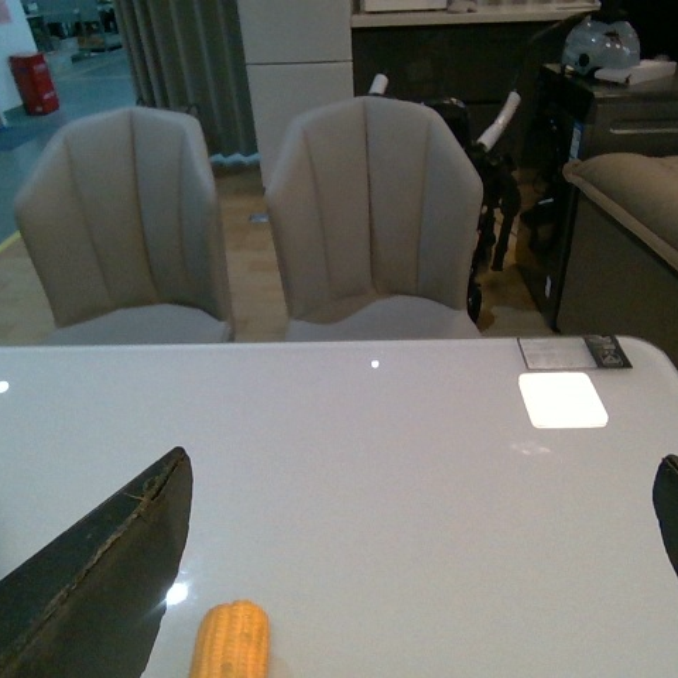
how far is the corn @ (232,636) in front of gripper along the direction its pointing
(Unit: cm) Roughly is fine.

15 cm

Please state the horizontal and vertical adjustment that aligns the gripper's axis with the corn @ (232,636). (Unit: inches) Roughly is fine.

4 in to the left and 11 in down

